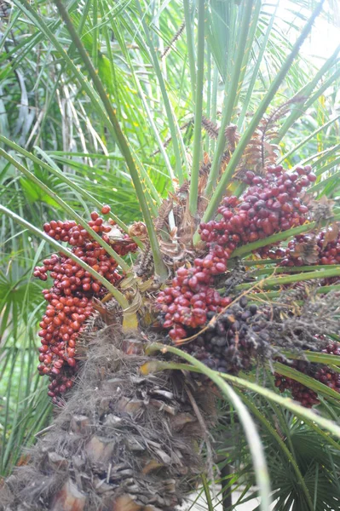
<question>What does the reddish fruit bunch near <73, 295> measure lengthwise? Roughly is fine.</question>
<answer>0.28 meters</answer>
